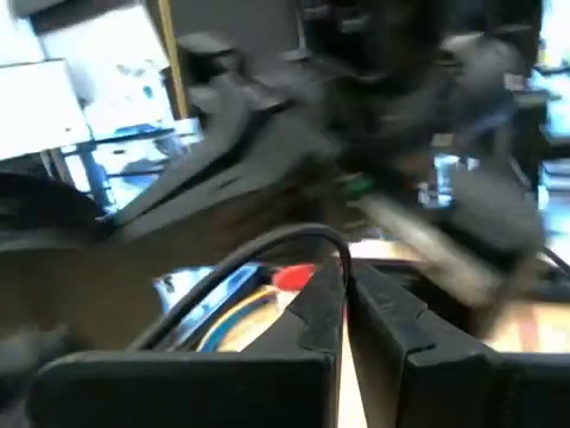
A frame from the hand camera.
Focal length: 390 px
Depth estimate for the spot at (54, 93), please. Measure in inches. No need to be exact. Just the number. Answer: 155
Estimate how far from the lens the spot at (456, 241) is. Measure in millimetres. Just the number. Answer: 112
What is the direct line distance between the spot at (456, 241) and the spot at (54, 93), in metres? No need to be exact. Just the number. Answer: 4.63
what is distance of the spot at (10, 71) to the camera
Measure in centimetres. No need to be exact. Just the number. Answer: 368
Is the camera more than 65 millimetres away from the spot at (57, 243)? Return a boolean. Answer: True
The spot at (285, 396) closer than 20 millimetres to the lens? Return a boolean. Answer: False
